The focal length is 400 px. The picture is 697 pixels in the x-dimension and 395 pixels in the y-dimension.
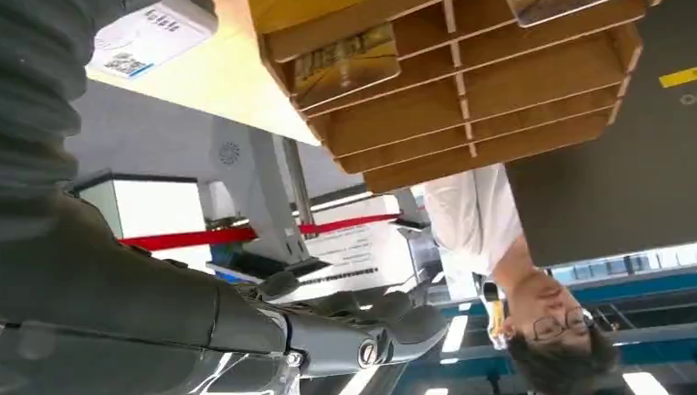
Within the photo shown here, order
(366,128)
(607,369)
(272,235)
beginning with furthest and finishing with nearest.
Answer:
(272,235)
(607,369)
(366,128)

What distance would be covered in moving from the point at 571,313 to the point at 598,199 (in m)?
0.639

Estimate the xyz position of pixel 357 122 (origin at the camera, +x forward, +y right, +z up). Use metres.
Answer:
(0.303, 0.007, 0.058)

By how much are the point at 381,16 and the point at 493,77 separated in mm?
114

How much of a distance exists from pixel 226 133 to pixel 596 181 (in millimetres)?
1408

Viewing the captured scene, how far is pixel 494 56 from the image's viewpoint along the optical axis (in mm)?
235

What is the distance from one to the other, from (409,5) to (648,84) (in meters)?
0.280

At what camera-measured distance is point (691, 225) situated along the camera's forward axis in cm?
30.9

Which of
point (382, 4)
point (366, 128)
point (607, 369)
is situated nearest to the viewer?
point (382, 4)

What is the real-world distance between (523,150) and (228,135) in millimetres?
1378

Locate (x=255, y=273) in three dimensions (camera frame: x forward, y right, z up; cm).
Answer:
(136.9, -32.4, -26.5)

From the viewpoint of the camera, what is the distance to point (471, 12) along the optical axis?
0.711ft

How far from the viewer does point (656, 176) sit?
1.073ft

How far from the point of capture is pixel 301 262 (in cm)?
152.0

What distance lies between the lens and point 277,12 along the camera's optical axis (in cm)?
22.0

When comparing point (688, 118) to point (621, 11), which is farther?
point (688, 118)

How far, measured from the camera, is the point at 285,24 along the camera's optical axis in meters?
0.218

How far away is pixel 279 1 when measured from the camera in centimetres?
21.9

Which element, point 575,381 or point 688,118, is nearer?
point 688,118

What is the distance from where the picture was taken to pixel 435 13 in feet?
0.735

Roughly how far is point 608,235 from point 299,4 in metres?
0.297

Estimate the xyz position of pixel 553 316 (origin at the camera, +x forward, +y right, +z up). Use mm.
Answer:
(853, 443, -259)
